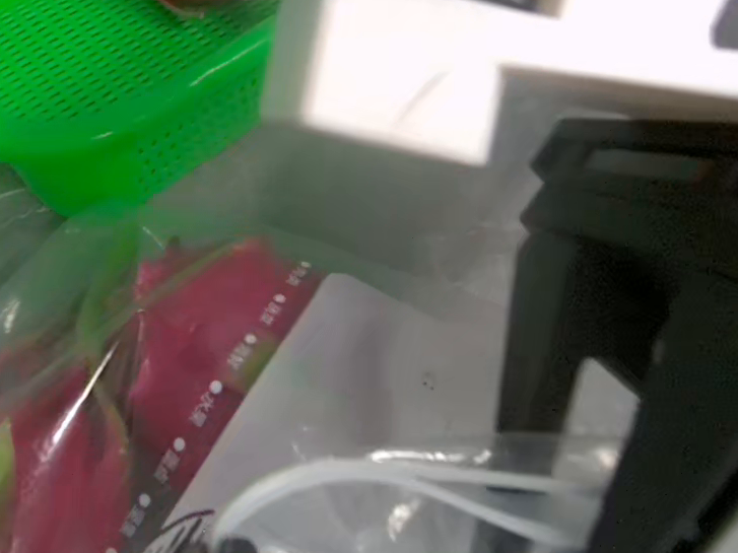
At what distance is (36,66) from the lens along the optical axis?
376 millimetres

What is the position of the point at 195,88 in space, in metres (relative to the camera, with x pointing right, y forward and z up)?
(-0.071, 0.262, 0.071)

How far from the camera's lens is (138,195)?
324 millimetres

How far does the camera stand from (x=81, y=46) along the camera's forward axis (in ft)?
1.282

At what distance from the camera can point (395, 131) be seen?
0.091 meters

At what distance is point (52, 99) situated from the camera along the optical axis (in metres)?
0.365

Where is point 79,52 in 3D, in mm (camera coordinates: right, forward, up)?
(-182, 388, 131)

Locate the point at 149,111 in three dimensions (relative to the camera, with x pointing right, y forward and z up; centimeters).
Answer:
(-8.6, 24.9, 6.0)

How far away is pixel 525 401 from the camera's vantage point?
0.497ft

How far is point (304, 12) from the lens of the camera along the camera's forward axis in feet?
0.295

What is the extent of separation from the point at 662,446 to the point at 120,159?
23.0 cm

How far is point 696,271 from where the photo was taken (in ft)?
0.383

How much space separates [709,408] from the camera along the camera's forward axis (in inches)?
4.40
